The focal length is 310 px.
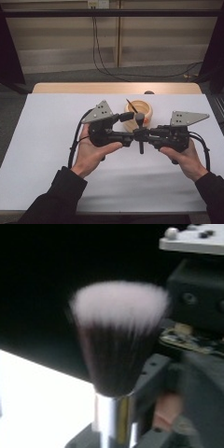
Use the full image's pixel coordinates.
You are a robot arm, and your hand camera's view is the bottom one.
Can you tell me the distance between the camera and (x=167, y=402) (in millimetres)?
195

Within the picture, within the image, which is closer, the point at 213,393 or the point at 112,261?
the point at 213,393

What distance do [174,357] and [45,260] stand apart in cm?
109.6

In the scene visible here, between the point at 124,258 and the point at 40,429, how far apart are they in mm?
840

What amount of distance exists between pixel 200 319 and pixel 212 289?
1.9 cm

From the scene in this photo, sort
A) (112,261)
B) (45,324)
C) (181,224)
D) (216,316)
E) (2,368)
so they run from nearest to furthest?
1. (216,316)
2. (2,368)
3. (181,224)
4. (112,261)
5. (45,324)

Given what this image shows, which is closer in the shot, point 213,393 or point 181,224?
point 213,393

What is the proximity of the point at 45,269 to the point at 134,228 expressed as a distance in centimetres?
37.1

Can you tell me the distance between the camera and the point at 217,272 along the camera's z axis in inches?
6.59

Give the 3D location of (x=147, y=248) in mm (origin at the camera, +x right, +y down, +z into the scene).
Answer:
(113, -295, 1088)

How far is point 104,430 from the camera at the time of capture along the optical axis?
11.0 cm

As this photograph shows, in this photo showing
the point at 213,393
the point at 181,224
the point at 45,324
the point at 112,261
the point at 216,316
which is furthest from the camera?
the point at 45,324

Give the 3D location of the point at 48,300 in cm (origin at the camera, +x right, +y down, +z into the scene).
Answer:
(-26.0, -14.3, 123.1)

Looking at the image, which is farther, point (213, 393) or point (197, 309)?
point (197, 309)

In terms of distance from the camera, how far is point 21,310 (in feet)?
4.18

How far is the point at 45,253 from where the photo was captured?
1179 mm

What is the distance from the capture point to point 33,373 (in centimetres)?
50.8

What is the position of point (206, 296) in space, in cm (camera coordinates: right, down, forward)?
(4.7, -2.0, 16.9)

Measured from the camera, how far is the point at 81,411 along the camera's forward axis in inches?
17.38

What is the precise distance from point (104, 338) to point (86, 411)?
0.38 m

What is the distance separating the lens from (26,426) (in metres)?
0.38

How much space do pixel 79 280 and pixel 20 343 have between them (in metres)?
0.40

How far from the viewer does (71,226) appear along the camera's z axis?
1116 millimetres
